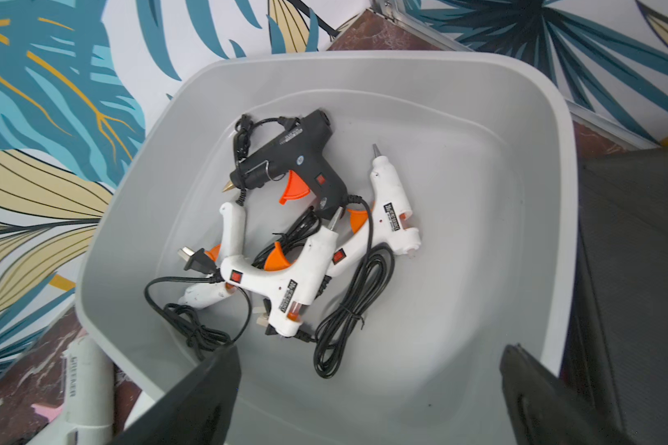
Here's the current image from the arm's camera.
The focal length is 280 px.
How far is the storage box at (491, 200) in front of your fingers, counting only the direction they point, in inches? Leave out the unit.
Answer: 7.2
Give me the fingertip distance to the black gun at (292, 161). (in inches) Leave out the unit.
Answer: 10.9
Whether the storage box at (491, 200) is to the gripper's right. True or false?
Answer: true
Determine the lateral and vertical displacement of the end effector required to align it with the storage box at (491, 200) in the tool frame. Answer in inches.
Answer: 4.7 right, 1.2 down
